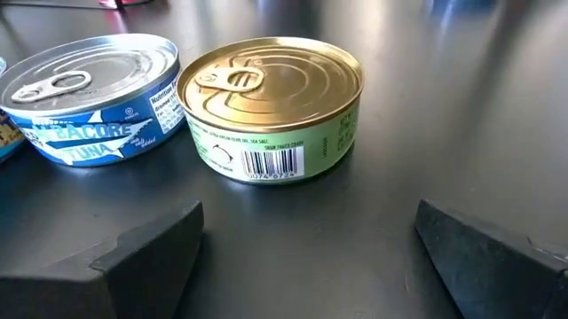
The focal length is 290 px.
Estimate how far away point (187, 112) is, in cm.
11.8
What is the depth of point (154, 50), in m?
0.161
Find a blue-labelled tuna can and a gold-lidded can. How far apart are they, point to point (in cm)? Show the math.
Blue-labelled tuna can: at (90, 102), depth ≈ 12.8 cm
Gold-lidded can: at (269, 91), depth ≈ 12.4 cm
Gap across the image ≈ 8.1 cm
Depth gap = 12.8 − 12.4 = 0.4 cm
Total distance = √(gap across the image² + depth gap²) = √(8.1² + 0.4²) = 8.1 cm
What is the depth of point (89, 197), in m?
0.130
